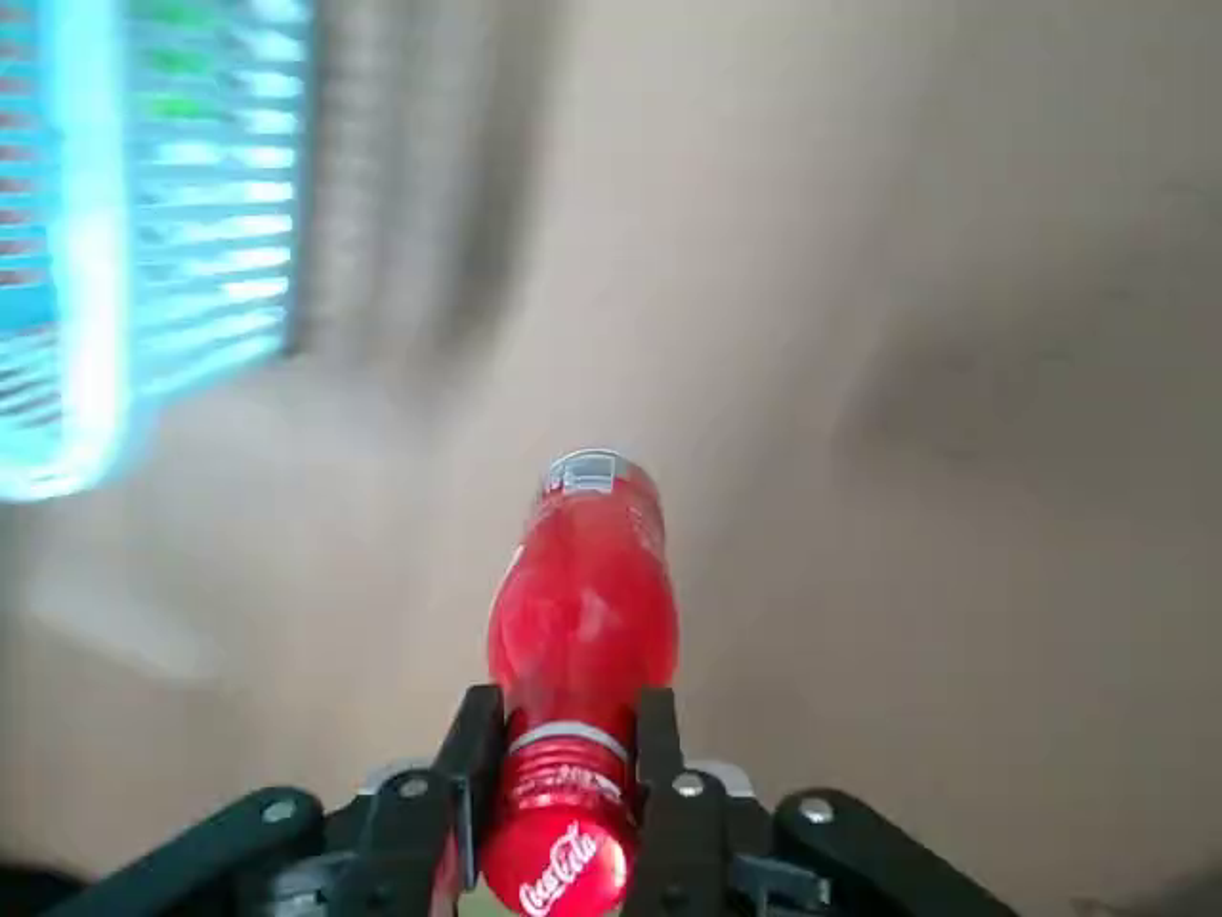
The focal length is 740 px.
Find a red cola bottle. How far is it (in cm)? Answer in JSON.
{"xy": [583, 629], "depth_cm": 16.3}
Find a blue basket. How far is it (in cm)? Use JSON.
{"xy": [155, 115], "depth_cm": 34.3}
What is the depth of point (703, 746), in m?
0.534
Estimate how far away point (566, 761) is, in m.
0.127
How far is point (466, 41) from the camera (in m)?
0.410
